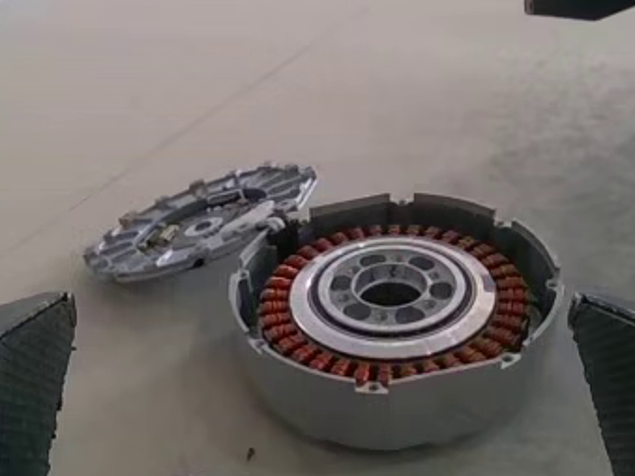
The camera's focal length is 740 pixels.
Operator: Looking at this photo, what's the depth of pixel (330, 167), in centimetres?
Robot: 33.6 cm
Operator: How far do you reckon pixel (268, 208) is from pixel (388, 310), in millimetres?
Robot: 64 mm
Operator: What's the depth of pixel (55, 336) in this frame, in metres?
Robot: 0.093 m
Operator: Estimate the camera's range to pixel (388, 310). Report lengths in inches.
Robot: 8.2 in
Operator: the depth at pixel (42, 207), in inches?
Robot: 13.1 in
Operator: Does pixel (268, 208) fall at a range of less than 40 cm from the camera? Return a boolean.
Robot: true
